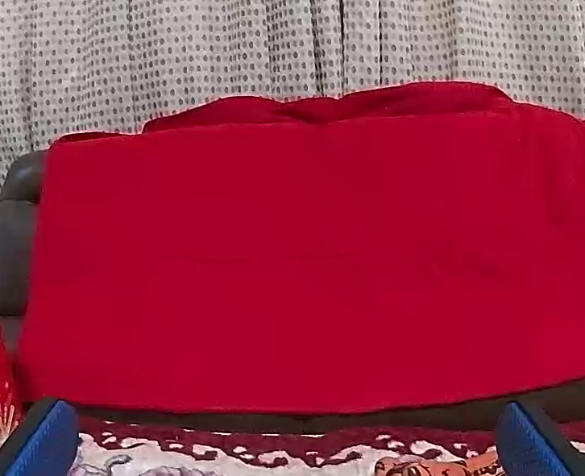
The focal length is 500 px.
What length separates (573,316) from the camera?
0.716 meters

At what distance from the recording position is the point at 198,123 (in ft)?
3.372

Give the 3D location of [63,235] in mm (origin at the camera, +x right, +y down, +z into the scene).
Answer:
(-444, -7, 887)

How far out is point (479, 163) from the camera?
2.714 ft

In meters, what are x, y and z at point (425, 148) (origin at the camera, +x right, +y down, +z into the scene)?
(0.239, -0.160, 0.853)

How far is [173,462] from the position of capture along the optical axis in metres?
0.618

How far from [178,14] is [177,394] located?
2.715ft

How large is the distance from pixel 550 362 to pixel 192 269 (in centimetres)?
61.9

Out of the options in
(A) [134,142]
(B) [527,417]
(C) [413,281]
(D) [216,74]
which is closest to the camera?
(B) [527,417]

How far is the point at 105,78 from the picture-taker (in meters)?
1.083

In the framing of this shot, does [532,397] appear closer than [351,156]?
Yes

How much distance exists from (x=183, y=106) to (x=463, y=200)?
66.8 centimetres

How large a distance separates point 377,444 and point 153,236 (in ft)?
1.716

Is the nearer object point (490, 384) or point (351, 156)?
point (490, 384)

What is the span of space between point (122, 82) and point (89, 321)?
58.8cm

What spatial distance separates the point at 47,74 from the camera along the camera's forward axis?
1072mm

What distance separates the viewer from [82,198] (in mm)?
911

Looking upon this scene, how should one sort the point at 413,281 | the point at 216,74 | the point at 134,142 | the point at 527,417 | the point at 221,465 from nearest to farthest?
the point at 527,417 → the point at 221,465 → the point at 413,281 → the point at 134,142 → the point at 216,74

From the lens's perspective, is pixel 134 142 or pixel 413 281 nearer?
pixel 413 281

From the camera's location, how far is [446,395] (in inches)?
27.69

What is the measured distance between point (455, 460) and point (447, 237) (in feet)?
1.194

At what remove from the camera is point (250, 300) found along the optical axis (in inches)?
31.73

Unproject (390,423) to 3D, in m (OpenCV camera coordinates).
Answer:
(0.150, 0.280, 0.705)
